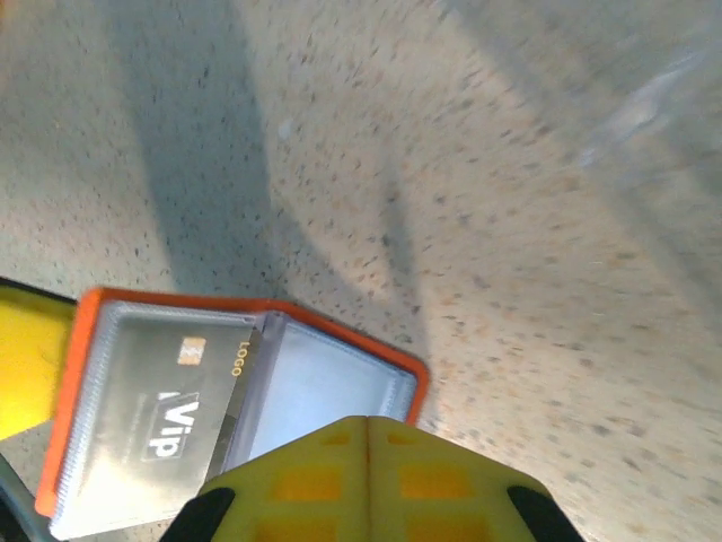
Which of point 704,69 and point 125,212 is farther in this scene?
point 125,212

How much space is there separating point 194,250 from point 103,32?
161 millimetres

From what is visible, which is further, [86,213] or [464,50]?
[86,213]

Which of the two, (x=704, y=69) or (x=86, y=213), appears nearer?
(x=704, y=69)

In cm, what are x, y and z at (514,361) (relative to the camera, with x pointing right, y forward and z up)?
(5.2, 15.0, -2.9)

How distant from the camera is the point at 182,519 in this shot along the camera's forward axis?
5.7cm

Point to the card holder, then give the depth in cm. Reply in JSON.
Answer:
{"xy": [327, 390], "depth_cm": 17.8}

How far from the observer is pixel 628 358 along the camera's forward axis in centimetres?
13.4

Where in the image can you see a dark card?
(158, 419)

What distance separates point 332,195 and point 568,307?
101 millimetres

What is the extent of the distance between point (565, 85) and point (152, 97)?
0.698ft

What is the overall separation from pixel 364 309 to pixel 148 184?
152mm

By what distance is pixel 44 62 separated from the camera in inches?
11.82

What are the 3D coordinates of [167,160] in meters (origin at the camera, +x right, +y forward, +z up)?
(-0.106, 0.238, 0.062)

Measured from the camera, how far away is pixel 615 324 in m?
0.136

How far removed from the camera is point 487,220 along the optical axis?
155mm

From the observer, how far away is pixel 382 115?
176 millimetres

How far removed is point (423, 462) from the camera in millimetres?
71

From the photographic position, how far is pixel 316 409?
0.590 ft
